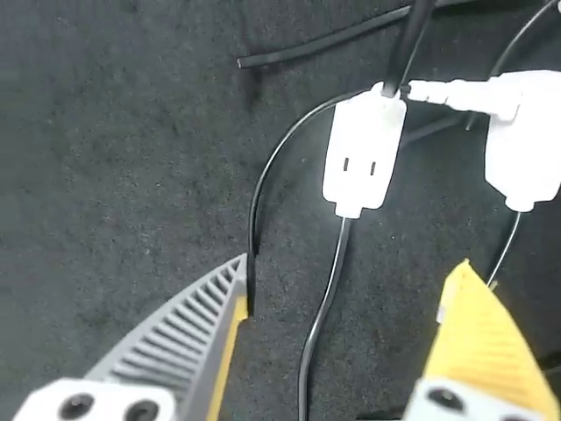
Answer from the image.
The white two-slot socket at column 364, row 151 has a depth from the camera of 17.5 cm.
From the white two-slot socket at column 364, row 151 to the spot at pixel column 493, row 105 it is 5.1 cm.
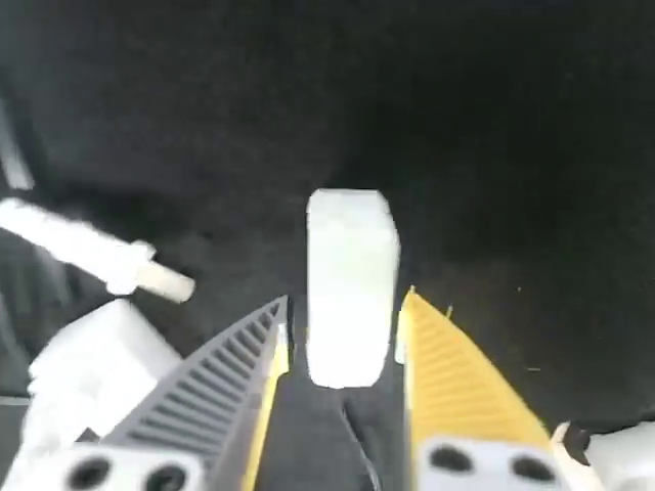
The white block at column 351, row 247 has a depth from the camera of 10.8 cm.
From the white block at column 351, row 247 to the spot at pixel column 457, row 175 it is 4.7 cm.
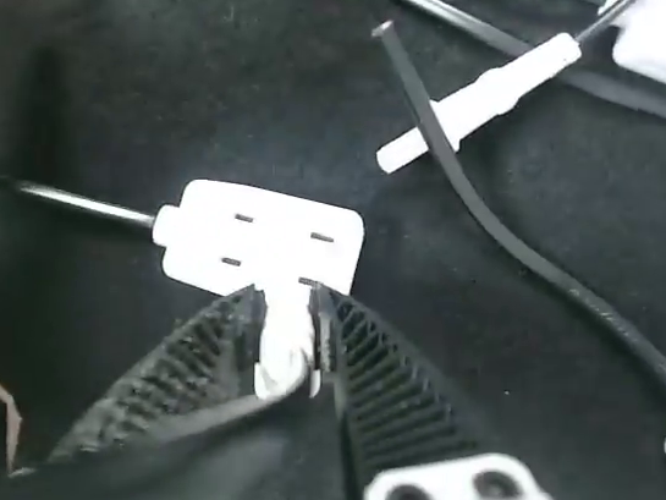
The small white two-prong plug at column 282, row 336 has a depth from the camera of 12.2 cm.
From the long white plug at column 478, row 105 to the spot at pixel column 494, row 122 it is 1.4 cm.
